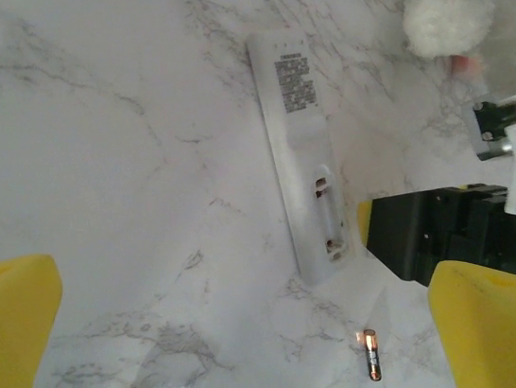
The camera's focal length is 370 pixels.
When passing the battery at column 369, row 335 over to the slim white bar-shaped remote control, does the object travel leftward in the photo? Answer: yes
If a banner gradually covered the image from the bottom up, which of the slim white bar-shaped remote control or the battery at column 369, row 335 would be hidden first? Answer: the battery
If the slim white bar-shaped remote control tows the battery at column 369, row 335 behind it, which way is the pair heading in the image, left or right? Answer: left
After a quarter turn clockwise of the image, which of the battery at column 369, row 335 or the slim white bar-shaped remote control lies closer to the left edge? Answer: the battery
